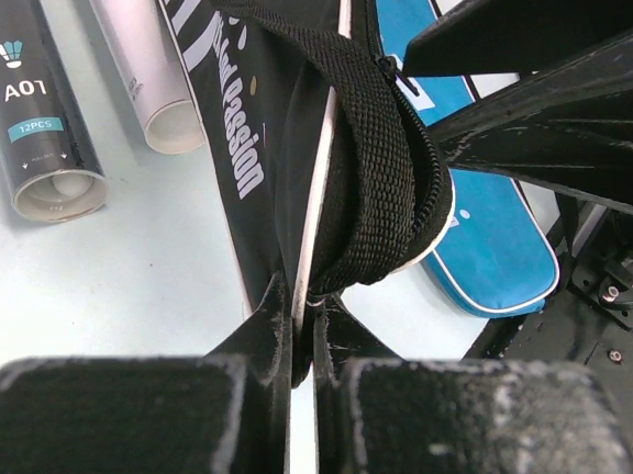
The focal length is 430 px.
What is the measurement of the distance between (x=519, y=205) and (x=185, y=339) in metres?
0.317

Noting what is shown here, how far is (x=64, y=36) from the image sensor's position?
43.3cm

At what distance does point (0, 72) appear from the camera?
0.331 meters

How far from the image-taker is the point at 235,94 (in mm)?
170

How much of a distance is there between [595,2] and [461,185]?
10.91 inches

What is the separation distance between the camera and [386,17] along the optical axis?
50.3 centimetres

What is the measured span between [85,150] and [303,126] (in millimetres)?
275

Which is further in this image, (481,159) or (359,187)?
(481,159)

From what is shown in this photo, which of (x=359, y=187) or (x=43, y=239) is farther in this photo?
(x=43, y=239)

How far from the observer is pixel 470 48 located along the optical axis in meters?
0.149

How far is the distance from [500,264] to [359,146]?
304mm

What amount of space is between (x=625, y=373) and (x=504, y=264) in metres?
0.134

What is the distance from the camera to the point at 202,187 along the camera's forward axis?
1.256 feet

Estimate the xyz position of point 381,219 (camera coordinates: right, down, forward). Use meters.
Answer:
(0.017, -0.004, 0.109)

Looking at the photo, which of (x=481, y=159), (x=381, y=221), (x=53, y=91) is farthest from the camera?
(x=53, y=91)

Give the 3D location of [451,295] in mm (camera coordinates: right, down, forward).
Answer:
(116, 50, 370)

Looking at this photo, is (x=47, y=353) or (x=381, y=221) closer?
(x=381, y=221)

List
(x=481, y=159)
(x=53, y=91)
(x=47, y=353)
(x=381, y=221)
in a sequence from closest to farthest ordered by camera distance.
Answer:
(x=381, y=221)
(x=481, y=159)
(x=47, y=353)
(x=53, y=91)

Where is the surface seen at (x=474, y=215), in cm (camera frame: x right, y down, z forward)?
(14.4, -2.0, 39.2)

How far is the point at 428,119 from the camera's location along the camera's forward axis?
1.459 feet

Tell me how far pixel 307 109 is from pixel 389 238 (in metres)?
0.044

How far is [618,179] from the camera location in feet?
0.443

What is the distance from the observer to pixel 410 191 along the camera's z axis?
0.370ft
